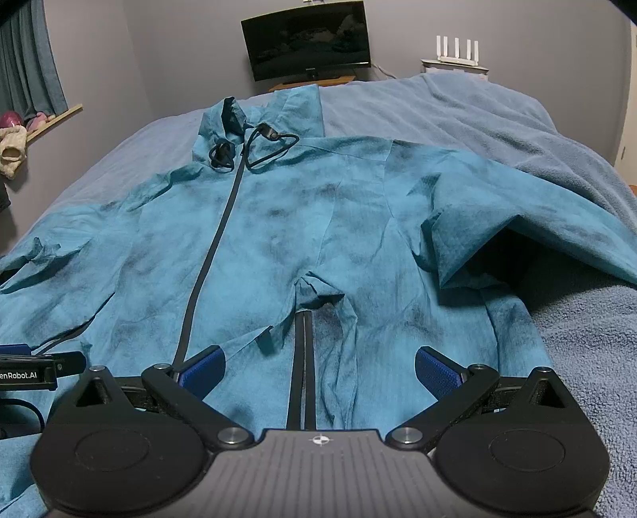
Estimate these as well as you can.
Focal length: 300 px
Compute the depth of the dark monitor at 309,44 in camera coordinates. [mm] 1396 mm
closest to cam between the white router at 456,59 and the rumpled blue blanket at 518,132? the rumpled blue blanket
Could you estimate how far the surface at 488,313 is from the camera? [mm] 246 mm
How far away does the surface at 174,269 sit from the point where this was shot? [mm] 383 mm
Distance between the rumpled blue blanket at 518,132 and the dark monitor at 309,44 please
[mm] 1550 mm
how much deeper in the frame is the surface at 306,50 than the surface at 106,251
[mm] 1019 mm
